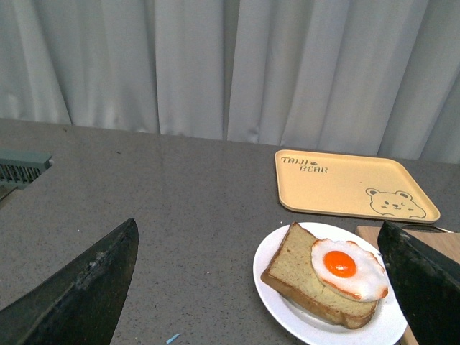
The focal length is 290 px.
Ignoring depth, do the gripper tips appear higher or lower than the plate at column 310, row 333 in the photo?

Higher

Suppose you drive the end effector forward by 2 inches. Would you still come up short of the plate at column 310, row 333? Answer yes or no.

Yes

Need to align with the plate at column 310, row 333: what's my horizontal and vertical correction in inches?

Right by 3.2 inches, down by 9.6 inches

